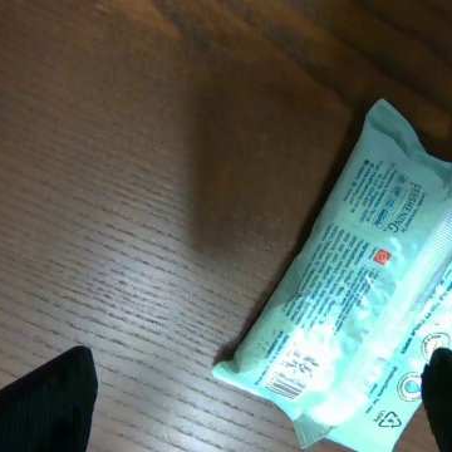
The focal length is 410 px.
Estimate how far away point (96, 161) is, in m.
0.164
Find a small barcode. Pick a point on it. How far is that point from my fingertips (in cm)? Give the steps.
Where the fingertips would meet: at (252, 371), depth: about 9.5 cm
Small barcode: at (291, 372), depth: about 16.1 cm
Forward = object depth - fingertip depth = 16.1 - 9.5 = 6.6 cm
Right of the fingertips: about 1.5 cm
Down from the fingertips: about 2.4 cm
Straight-line distance = sqrt(forward^2 + right^2 + down^2) = sqrt(6.6^2 + 1.5^2 + 2.4^2) = 7.2 cm
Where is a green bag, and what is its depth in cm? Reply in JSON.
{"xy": [408, 263], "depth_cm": 14.9}
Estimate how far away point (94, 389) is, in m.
0.106
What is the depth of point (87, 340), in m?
0.178
